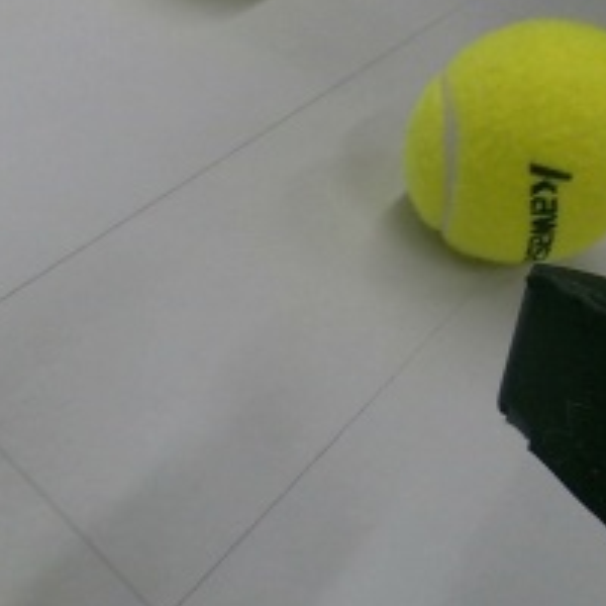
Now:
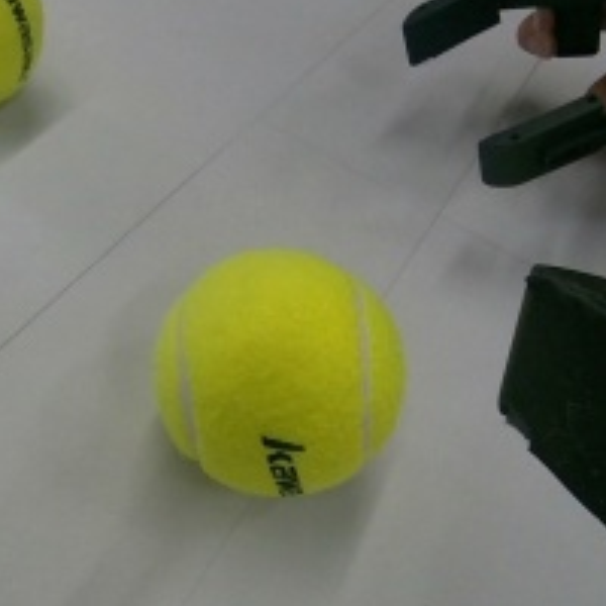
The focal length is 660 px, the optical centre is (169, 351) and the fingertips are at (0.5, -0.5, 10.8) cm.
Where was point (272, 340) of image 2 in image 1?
[550, 70]
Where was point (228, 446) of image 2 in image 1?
[492, 179]
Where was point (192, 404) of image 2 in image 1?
[458, 142]
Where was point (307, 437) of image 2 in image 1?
[577, 164]
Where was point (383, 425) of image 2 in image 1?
out of view
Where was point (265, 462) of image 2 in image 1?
[527, 193]
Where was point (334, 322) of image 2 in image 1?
out of view
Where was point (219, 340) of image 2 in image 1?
[493, 77]
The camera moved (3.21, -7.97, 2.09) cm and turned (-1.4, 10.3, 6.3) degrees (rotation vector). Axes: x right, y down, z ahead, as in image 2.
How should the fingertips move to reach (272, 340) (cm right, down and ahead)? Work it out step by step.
Match in image 1: (550, 70)
Lens distortion: small
With the camera's turn undone = (550, 70) rotated by (1.4, -10.3, -6.3) degrees = (378, 42)
Parallax in y = 42 - 340 = -298 px
Pixels from centre = 42 - 351 = -309 px
Depth = (focal length * move down - pixels from centre * move ahead) / parallax = (660 * (-7.97) - (-309) * 2.09) / (-298) = (-5260.2 - (-645.81)) / (-298) = -4614.39 / (-298) = 15.5 cm
Right of the camera = (x - centre x) * depth / focal length = (272 - 169) * 15.5 / 660 = 2.4 cm
Down from the camera = (y - centre y) * depth / focal length = (340 - 351) * 15.5 / 660 = -0.3 cm
Offset = (right, down, depth) - fingertips = (2.4, -0.3, 15.5) - (0.5, -0.5, 10.8) = (1.9, 0.2, 4.7) cm
Between the fingers? no
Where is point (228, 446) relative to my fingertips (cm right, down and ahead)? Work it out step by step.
Match in image 1: (492, 179)
Lens distortion: small
With the camera's turn undone = (492, 179) rotated by (1.4, -10.3, -6.3) degrees = (337, 147)
Parallax in y = 147 - 446 = -299 px
Pixels from centre = 147 - 351 = -204 px
Depth = (focal length * move down - pixels from centre * move ahead) / parallax = (660 * (-7.97) - (-204) * 2.09) / (-299) = (-5260.2 - (-426.36)) / (-299) = -4833.84 / (-299) = 16.2 cm
Right of the camera = (x - centre x) * depth / focal length = (228 - 169) * 16.2 / 660 = 1.4 cm
Down from the camera = (y - centre y) * depth / focal length = (446 - 351) * 16.2 / 660 = 2.3 cm
Offset = (right, down, depth) - fingertips = (1.4, 2.3, 16.2) - (0.5, -0.5, 10.8) = (0.9, 2.8, 5.4) cm
Between the fingers? no
